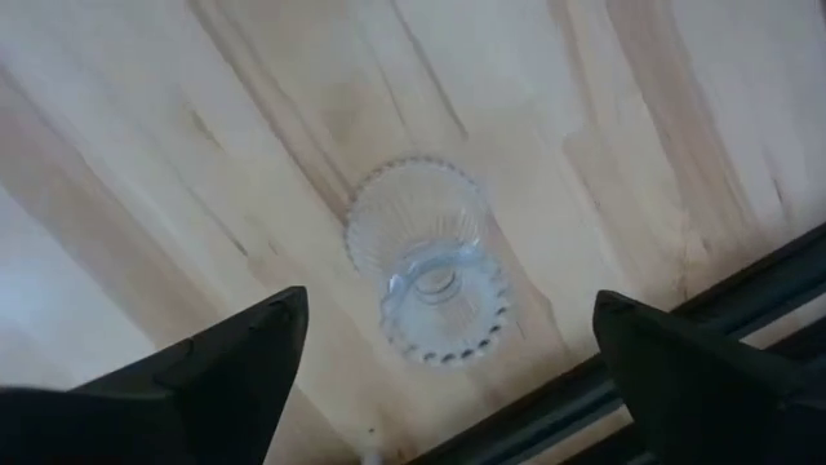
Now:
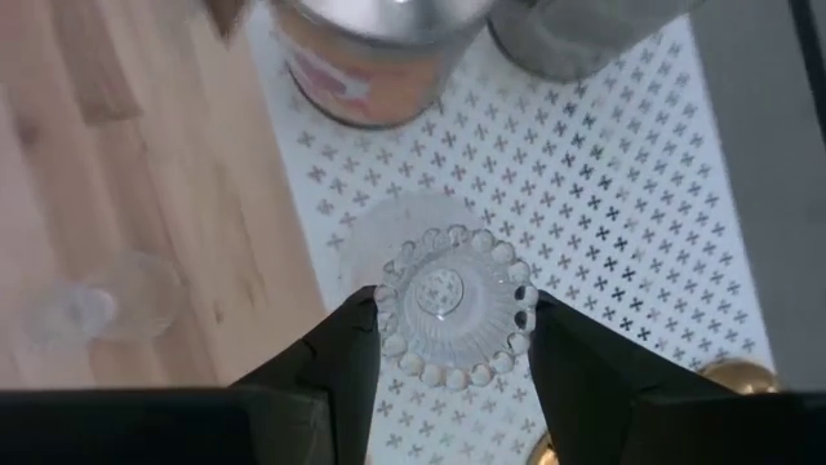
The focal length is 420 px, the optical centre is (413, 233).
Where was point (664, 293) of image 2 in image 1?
out of view
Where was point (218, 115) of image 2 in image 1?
out of view
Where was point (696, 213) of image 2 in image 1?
out of view
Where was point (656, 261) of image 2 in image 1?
out of view
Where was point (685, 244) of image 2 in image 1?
out of view
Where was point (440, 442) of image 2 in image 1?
out of view
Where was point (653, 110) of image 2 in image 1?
out of view
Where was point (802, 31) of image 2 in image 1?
out of view
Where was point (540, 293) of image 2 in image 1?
on the gripper
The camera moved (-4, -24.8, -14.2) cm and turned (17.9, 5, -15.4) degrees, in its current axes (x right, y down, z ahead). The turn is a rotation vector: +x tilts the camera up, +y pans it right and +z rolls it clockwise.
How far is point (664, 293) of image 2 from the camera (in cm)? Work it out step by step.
In image 1: out of view, so can't triangulate
Estimated depth ≈ 21.5 cm
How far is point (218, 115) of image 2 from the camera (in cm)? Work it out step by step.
In image 1: out of view, so can't triangulate
Estimated depth ≈ 32.0 cm
